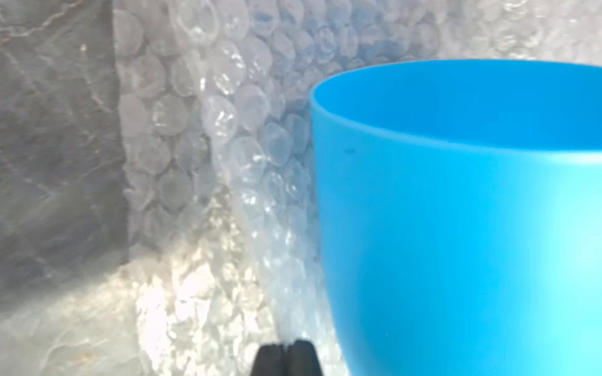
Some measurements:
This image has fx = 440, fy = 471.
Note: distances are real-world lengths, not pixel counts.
The point at (220, 251) and the point at (148, 318) sit about 3 centimeters from each other.
Relative to the camera, the point at (290, 333) is deeper than the point at (128, 3) by 5 centimeters.
From the look of it, the point at (148, 318) is 13 centimeters from the camera.
The point at (397, 47) has a depth from the camera of 13 centimeters.
From the look of it, the point at (220, 251) is 13 centimeters from the camera.
